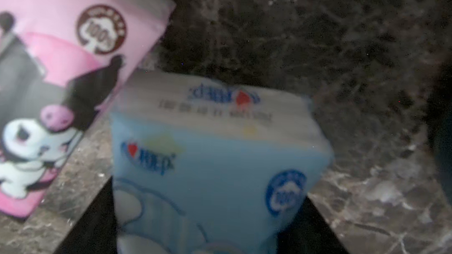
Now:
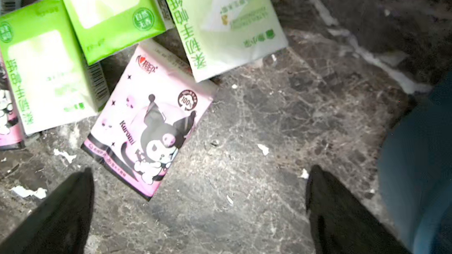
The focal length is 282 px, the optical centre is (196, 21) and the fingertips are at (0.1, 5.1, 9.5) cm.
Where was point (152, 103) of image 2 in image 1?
[8, 35]
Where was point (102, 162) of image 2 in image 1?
out of view
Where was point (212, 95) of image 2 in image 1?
[162, 18]
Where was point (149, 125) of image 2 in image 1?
[6, 86]
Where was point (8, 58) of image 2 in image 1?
out of view
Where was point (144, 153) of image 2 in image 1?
out of view
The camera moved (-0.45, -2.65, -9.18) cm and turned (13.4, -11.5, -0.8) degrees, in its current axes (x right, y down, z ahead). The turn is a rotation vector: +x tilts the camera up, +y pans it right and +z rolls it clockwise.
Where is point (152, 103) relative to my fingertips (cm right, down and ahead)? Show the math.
In image 1: (8, 35)
Lens distortion: small
With the camera's turn undone = (8, 35) rotated by (-13.4, 11.5, 0.8) degrees = (75, 96)
Shift in x = 75 - 152 = -77 px
Pixels from centre = 75 - 196 = -121 px
Depth = (focal length · move right - pixels from centre · move ahead) / shift = (282 · (-0.45) - (-121) · (-9.18)) / (-77) = (-126.9 - 1110.78) / (-77) = -1237.68 / (-77) = 16.1 cm
Right of the camera ≈ -2.5 cm
Down from the camera ≈ 4.4 cm
From the fingertips = (right, down, depth) - fingertips = (-2.5, 4.4, 16.1) - (0.1, 5.1, 9.5) = (-2.6, -0.7, 6.6) cm
Is that point where the fingertips would close? no
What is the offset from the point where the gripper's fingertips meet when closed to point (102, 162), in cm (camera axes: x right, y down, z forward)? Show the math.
In image 1: out of view, so can't triangulate
Depth by eye ≈ 17.1 cm
Right of the camera ≈ -5.7 cm
Down from the camera ≈ 8.0 cm
From the fingertips = (right, down, depth) - fingertips = (-5.7, 8.0, 17.1) - (0.1, 5.1, 9.5) = (-5.8, 2.9, 7.6) cm
Is that point where the fingertips would close? no
